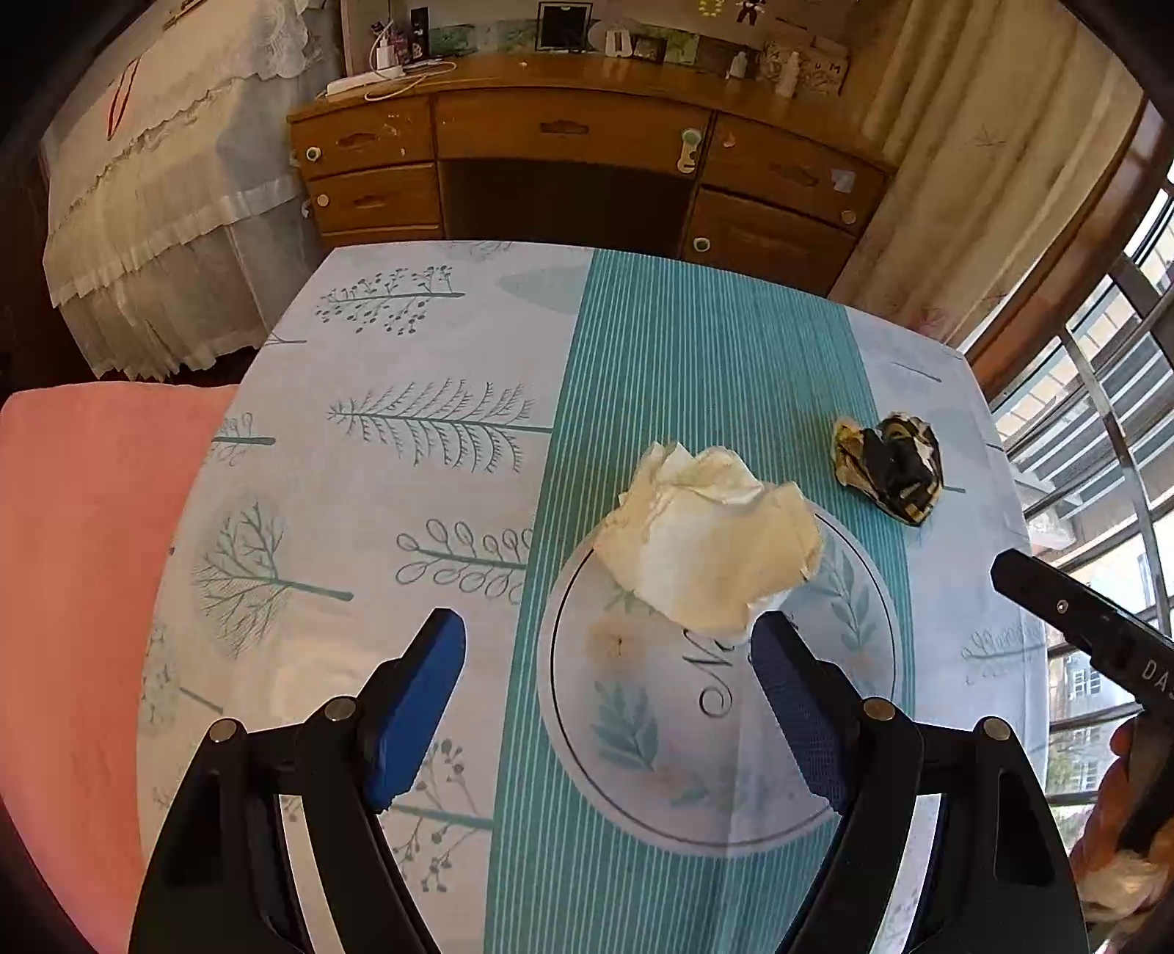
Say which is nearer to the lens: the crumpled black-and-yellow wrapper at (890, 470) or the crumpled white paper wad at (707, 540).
the crumpled white paper wad
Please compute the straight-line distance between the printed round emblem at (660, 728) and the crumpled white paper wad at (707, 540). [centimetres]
roughly 9.2 cm
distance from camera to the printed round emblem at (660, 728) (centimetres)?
roughly 19.0 cm
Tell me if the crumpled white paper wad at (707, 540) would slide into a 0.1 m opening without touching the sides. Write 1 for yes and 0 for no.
1
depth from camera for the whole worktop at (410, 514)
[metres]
roughly 0.222 m
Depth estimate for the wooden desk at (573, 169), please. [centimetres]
roughly 66.1 cm
